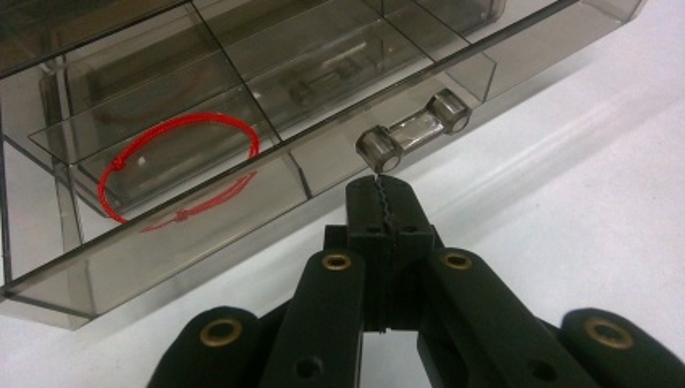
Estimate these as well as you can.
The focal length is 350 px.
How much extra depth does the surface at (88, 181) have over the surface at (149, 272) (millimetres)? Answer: 48
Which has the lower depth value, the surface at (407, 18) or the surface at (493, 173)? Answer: surface at (493, 173)
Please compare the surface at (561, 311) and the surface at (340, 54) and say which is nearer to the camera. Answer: surface at (561, 311)
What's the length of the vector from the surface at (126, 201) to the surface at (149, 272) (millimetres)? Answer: 79
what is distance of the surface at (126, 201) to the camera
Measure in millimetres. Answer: 160
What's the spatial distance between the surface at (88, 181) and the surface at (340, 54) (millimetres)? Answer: 123
